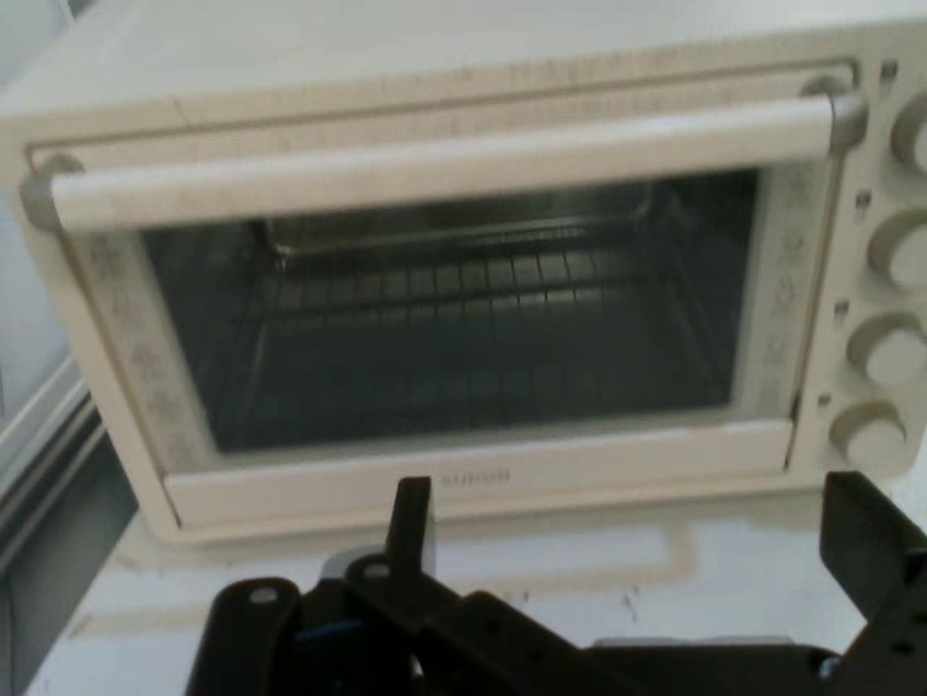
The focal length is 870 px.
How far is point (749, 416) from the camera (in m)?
0.50
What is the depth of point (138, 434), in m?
0.48
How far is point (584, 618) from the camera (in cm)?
49.2
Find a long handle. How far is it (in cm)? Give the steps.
Location: (436, 152)
Edges: (29, 209), (834, 127)
Size in pixels = √((834 - 29)² + (209 - 127)²) = 809 px
True size ≈ 35.6 cm
Depth = focal length · true size / size in pixels = 870 · 35.6 / 809 = 38.3 cm
